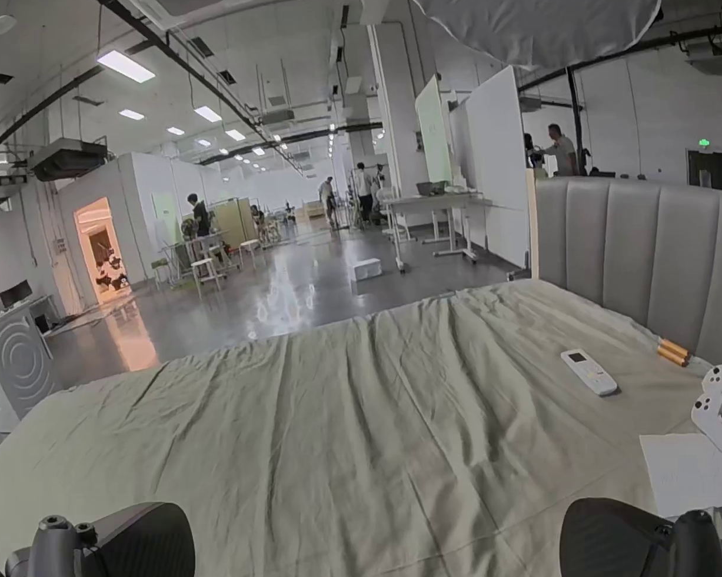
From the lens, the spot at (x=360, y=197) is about 6.945 m away.
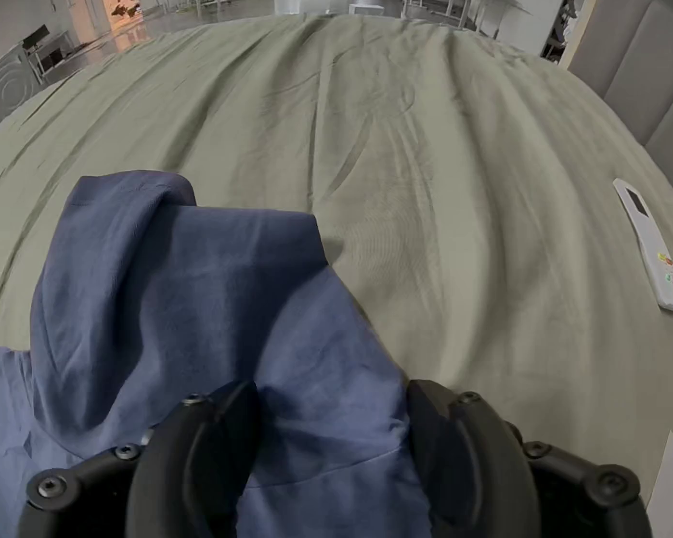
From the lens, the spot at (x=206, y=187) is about 0.147 m away.
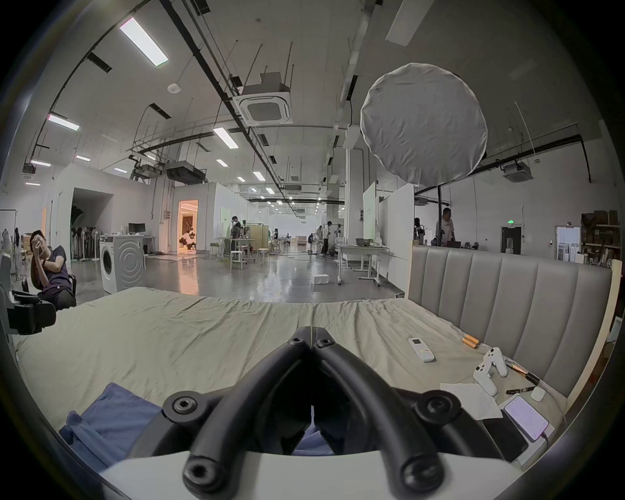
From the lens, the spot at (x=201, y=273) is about 3.797 m away.
